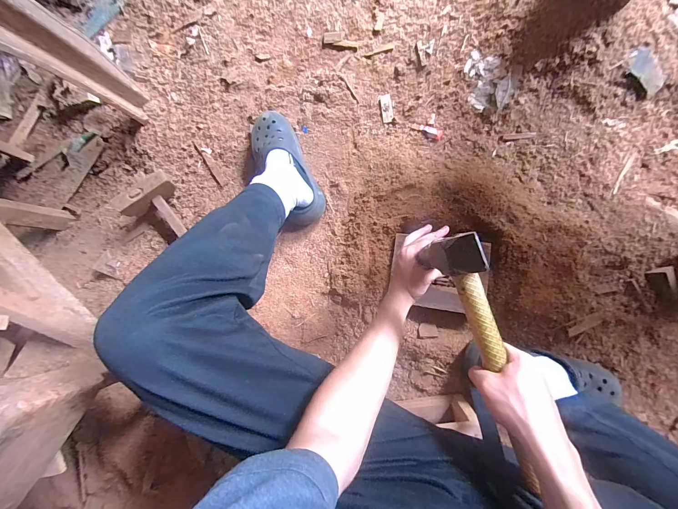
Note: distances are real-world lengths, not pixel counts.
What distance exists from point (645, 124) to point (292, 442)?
2.693 ft

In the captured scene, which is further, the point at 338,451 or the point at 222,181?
the point at 222,181

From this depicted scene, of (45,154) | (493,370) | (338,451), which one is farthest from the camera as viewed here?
(45,154)

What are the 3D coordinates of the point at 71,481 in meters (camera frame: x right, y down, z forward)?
(-0.645, 0.549, 0.725)

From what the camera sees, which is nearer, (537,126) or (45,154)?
(537,126)

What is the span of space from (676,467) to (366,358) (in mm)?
375

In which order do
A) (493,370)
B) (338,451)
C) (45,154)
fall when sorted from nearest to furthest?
(338,451) → (493,370) → (45,154)

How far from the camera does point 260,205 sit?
0.490m

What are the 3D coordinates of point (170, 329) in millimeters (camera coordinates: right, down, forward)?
(-169, 75, 302)

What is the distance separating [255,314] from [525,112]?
2.334ft

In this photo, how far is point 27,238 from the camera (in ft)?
2.591

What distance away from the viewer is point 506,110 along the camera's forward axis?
0.612m

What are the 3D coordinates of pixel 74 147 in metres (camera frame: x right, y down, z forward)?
(-0.713, -0.288, 0.811)

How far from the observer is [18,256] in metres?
0.557

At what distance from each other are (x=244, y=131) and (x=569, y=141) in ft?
2.303

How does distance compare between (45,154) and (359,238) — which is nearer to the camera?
(359,238)

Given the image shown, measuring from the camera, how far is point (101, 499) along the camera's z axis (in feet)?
2.309

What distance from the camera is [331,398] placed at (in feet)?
1.099

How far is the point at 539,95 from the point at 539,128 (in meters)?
0.063

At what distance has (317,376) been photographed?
38.9cm

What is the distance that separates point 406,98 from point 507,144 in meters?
0.232

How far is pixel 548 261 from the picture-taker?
1.872 feet

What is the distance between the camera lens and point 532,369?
327 mm
